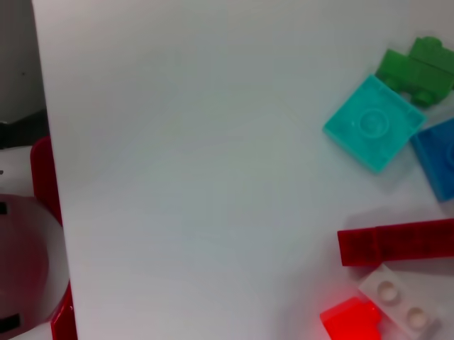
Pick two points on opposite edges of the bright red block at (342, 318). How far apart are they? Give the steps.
Physical span ~ 2.5 cm
Endpoints: (320, 318), (381, 318)
Apparent span = 381 - 320 = 61 px
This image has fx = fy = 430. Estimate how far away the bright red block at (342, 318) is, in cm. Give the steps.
Distance from the camera = focal length * physical span / apparent span = 430 * 2.5 / 61 = 17.6 cm
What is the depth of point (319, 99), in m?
0.203
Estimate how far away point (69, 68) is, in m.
0.220
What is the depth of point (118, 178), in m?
0.211
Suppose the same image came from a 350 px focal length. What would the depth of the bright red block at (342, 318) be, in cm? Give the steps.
Distance from the camera = focal length * physical span / apparent span = 350 * 2.5 / 61 = 14.3 cm
